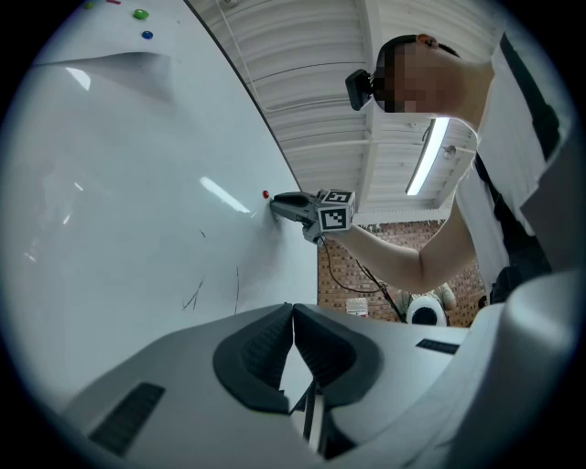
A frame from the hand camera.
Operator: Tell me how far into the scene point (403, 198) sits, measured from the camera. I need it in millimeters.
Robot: Close to 2250 mm.
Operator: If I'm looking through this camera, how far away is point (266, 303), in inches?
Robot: Roughly 12.0 in from the viewpoint.
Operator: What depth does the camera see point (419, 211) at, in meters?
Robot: Point (419, 211) sits about 2.072 m away.
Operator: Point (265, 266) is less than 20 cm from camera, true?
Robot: Nope
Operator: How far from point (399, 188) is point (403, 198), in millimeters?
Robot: About 332 mm, straight-line.
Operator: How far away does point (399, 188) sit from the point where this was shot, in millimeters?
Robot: Point (399, 188) sits about 2064 mm away.
